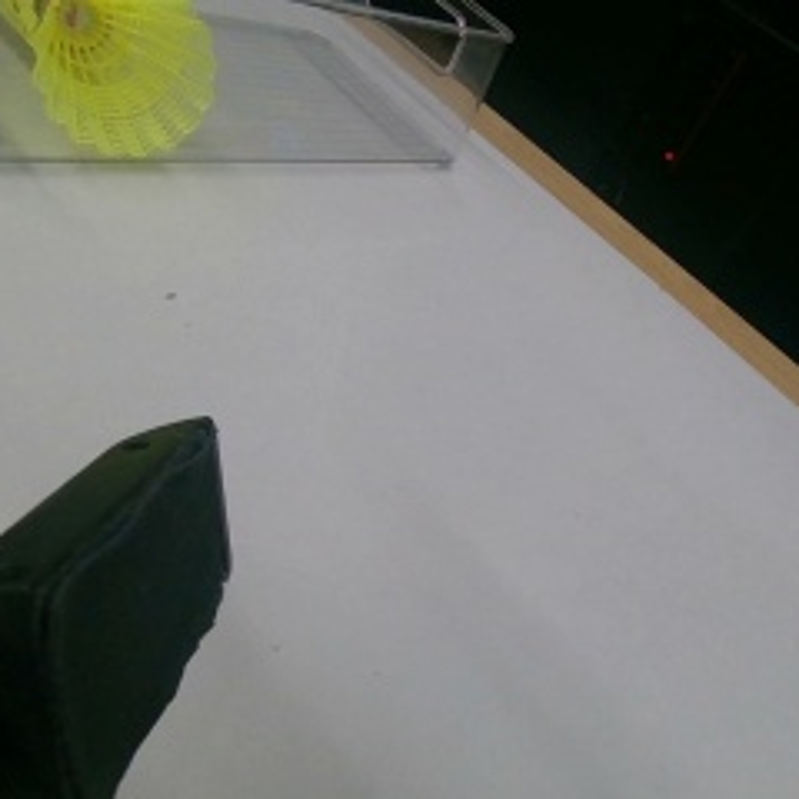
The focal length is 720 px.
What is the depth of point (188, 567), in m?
0.08
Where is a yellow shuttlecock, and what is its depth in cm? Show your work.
Position in the image: (121, 71)
Edges: (34, 78), (211, 78)
Size in the image = 211 - 34 = 177 px
True size ≈ 6.0 cm
Distance from the camera = focal length * true size / size in the image = 720 * 6.0 / 177 = 24.4 cm
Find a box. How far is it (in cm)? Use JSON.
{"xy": [347, 78], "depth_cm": 32.0}
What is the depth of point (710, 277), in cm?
159.2
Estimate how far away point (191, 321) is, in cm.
24.1
